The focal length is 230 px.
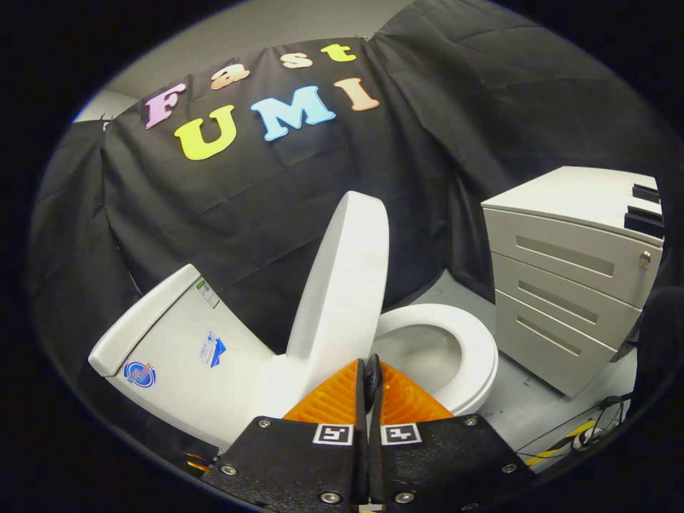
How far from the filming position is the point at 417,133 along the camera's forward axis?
1011 millimetres

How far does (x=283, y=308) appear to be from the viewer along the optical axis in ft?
3.36

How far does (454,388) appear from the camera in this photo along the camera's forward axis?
0.781 ft

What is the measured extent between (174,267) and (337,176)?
0.89m

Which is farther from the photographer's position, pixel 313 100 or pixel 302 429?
pixel 313 100

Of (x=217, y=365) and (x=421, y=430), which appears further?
(x=217, y=365)

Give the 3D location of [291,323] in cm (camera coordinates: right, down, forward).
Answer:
(-24.3, 35.4, 104.3)

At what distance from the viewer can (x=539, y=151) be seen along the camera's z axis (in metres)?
0.54

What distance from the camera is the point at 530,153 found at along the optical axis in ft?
1.91

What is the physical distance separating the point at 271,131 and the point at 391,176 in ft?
2.07

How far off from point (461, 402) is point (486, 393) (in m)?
0.04

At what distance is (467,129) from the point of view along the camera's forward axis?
78.1cm

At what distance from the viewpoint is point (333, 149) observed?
0.98 m

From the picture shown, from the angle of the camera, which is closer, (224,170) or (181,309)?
(181,309)

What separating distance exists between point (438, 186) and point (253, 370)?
44.67 inches

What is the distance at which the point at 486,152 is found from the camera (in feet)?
2.48

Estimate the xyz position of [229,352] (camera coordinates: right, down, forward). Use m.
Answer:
(-0.204, 0.188, 0.347)
